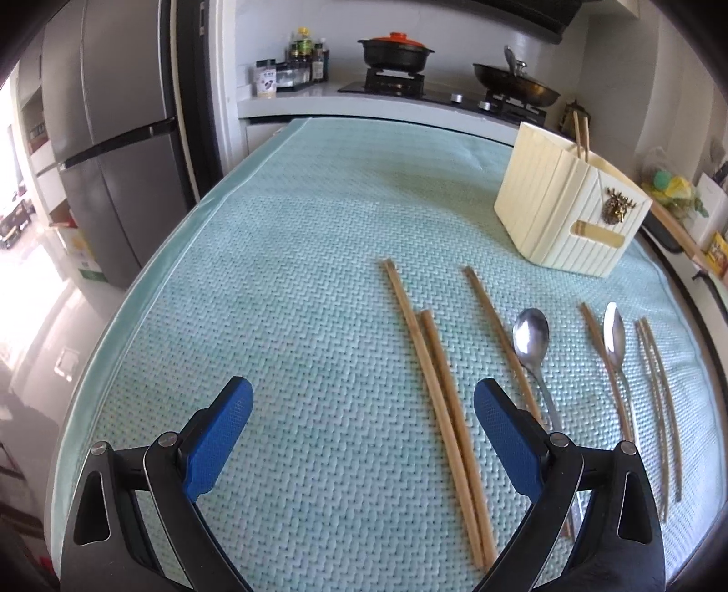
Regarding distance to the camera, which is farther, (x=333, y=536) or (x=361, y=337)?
(x=361, y=337)

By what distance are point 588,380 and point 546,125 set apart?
1270 mm

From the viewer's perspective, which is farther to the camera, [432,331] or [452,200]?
[452,200]

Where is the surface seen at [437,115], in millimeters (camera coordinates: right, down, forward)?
(180, -437, 542)

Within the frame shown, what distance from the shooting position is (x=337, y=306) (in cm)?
20.1

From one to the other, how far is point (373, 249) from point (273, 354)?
128mm

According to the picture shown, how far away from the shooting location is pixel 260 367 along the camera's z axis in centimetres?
16.5

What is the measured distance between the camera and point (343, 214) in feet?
0.911

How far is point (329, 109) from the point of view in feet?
1.814

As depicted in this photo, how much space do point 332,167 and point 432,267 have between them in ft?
0.737

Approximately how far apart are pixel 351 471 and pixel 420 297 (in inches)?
5.27

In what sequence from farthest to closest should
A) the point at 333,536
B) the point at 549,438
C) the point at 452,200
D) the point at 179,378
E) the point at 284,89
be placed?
the point at 284,89
the point at 452,200
the point at 179,378
the point at 333,536
the point at 549,438

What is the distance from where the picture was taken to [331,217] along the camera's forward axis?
0.274 metres

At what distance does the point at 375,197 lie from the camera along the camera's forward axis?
0.996 ft

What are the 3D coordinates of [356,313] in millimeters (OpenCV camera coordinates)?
(-4, 9, 198)

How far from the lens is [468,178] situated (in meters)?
0.381

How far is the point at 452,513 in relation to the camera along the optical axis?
0.112 meters

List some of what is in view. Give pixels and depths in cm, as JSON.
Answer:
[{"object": "spoon", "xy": [531, 337], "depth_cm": 17.0}]
